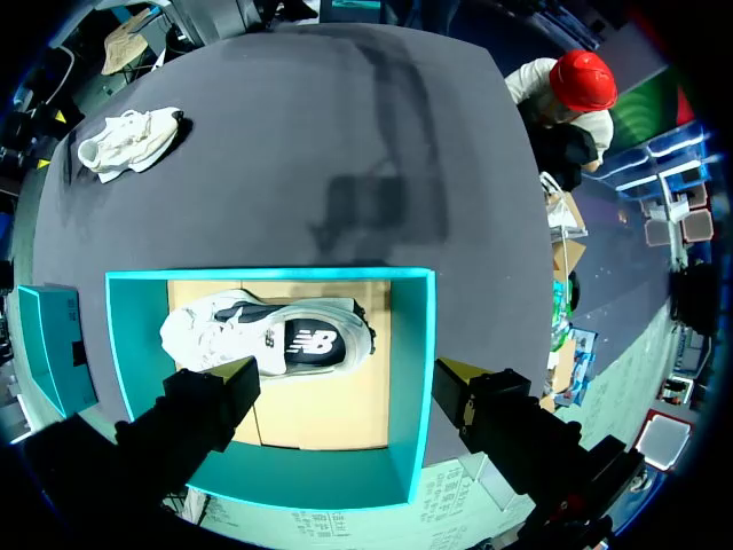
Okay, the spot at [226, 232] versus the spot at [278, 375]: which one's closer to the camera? The nearer one is the spot at [278, 375].
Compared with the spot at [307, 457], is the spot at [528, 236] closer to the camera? no
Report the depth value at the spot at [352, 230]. Close to 33.8 centimeters.
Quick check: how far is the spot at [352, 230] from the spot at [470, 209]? roughly 19.7 centimeters
